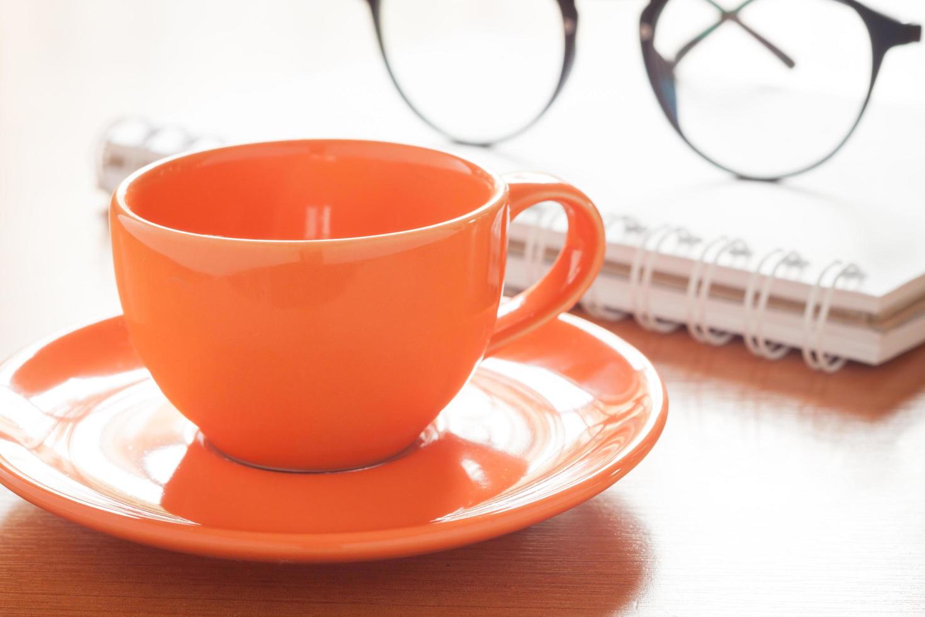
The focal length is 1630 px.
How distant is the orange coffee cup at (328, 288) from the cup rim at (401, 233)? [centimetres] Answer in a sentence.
The distance is about 1.8 centimeters.
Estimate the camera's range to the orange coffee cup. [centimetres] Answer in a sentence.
That's 32.2 centimeters.
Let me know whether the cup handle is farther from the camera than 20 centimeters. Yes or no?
Yes.
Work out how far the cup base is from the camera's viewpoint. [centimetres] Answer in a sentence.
It's roughly 34.7 centimeters from the lens.
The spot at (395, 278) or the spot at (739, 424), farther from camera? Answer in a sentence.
I think the spot at (739, 424).
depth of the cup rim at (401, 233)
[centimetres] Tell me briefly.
Somewhere near 32.5 centimeters.
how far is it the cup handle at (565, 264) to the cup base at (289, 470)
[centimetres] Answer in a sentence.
My estimate is 8.3 centimeters.
